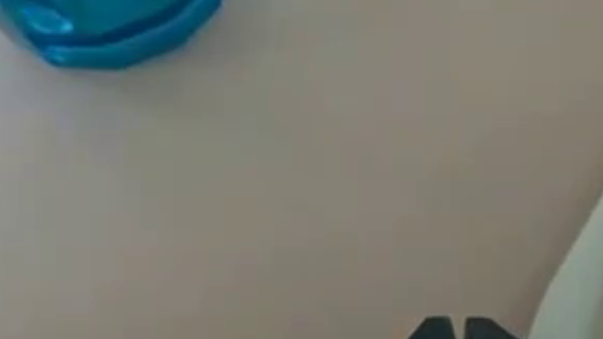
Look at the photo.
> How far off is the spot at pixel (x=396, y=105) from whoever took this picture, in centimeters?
17.9 centimeters
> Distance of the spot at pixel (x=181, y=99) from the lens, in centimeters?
18.6 centimeters
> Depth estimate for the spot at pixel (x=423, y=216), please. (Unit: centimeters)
16.3 centimeters
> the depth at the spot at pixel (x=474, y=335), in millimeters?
93 millimeters
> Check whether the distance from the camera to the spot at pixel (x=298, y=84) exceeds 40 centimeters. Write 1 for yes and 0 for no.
0
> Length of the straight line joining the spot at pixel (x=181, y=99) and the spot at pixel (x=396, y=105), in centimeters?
5.7 centimeters
